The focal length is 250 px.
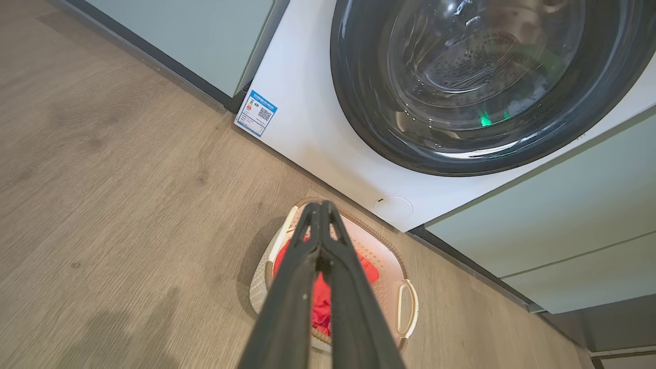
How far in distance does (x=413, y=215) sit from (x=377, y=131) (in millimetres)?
331

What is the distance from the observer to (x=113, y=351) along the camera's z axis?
33.2 centimetres

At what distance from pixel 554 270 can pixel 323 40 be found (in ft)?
3.420

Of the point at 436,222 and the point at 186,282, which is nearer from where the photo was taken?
the point at 186,282

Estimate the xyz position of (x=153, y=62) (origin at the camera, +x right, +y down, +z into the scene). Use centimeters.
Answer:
(-44.9, -29.6, 63.6)

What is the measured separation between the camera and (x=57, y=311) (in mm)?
320

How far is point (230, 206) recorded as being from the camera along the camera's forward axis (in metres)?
0.546

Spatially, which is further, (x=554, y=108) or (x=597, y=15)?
(x=554, y=108)

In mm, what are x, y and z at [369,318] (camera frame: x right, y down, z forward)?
(10, 34, 60)

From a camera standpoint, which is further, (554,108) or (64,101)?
(64,101)

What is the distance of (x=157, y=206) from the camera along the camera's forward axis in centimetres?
46.5

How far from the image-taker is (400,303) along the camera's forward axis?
498 millimetres

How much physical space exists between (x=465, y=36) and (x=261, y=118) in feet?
1.465

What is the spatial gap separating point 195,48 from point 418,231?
0.797 m

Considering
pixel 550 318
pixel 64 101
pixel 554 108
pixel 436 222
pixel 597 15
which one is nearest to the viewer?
pixel 597 15

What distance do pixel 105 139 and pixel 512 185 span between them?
0.898 m

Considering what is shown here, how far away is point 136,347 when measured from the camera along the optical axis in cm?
34.8

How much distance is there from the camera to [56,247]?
35.4cm

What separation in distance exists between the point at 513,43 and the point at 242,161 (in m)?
0.594

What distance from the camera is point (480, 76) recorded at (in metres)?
0.450

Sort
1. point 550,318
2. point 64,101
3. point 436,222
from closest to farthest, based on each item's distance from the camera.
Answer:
1. point 64,101
2. point 436,222
3. point 550,318

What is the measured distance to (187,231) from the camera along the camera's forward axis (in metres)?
0.472

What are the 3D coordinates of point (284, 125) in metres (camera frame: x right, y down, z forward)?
(-0.104, -0.123, 0.608)
